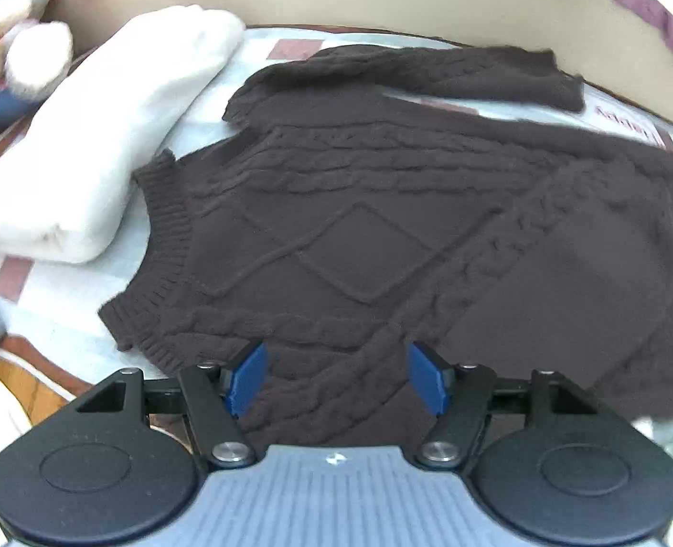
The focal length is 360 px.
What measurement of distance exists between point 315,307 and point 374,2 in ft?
1.393

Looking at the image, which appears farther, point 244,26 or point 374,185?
point 244,26

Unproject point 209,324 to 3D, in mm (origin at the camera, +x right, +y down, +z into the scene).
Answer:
(-88, 35, 236)

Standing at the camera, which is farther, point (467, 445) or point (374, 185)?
point (374, 185)

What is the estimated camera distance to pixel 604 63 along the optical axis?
34.4 centimetres

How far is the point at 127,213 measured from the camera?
30.1 centimetres

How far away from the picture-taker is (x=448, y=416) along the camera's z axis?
0.255 feet

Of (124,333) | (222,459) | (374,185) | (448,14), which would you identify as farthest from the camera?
(448,14)

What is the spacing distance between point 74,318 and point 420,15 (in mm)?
538

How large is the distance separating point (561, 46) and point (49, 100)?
65.9 centimetres

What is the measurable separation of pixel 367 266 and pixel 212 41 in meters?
0.381

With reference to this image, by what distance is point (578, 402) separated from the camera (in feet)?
0.260

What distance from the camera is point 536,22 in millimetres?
339

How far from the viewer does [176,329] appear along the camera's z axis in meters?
0.234

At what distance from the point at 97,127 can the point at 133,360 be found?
216mm

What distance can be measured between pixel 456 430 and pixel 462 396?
0.057 feet

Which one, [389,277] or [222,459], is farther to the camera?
[389,277]

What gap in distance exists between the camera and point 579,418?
0.067 metres

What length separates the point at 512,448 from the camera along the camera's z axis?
62 mm

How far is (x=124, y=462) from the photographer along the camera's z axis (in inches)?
2.14

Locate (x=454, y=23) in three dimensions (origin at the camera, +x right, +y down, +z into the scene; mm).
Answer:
(161, -343, 386)

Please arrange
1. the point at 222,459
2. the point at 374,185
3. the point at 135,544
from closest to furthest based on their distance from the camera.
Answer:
the point at 135,544 → the point at 222,459 → the point at 374,185

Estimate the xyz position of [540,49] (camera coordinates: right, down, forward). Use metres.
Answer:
(0.287, -0.318, 0.373)
